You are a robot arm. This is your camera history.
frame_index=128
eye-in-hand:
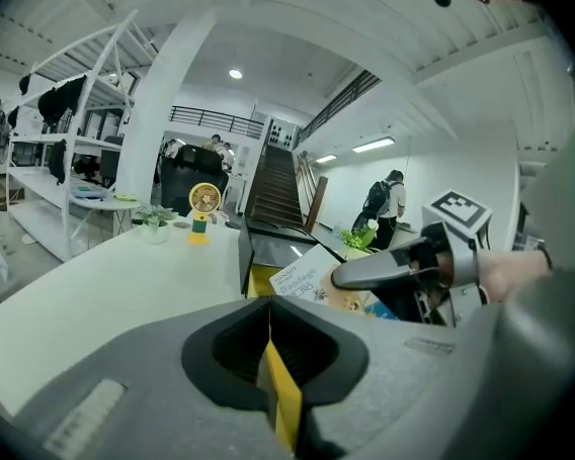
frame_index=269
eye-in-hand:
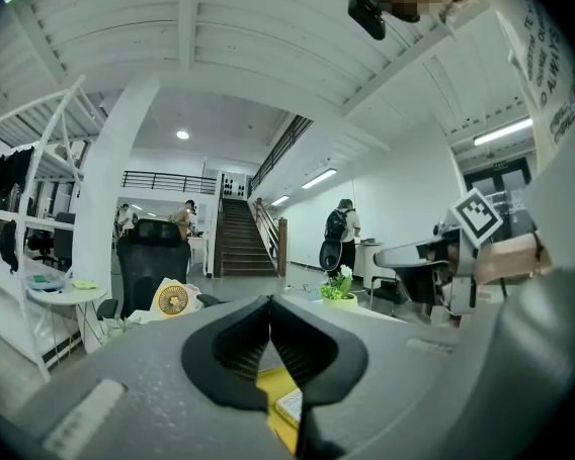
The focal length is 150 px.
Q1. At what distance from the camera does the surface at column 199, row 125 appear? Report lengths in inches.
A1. 182.2

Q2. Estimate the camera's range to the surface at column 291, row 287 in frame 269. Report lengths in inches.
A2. 97.1

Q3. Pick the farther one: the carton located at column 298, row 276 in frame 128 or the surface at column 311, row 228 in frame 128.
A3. surface at column 311, row 228 in frame 128

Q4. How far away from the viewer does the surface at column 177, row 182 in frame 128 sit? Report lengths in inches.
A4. 35.2

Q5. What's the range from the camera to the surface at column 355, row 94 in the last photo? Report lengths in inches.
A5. 59.4

